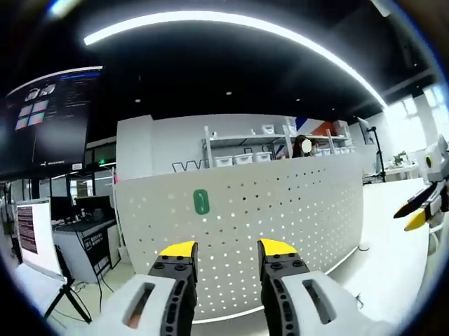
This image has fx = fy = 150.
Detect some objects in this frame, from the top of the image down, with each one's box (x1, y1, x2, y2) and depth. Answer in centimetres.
white storage bin: [262, 125, 275, 135], 268.7 cm
white storage bin: [288, 125, 297, 136], 272.3 cm
white storage bin: [255, 152, 271, 162], 249.0 cm
white perforated board: [116, 153, 363, 320], 30.4 cm
white storage bin: [234, 153, 253, 164], 236.3 cm
white storage bin: [215, 156, 233, 167], 225.0 cm
green oval object: [193, 190, 210, 215], 25.4 cm

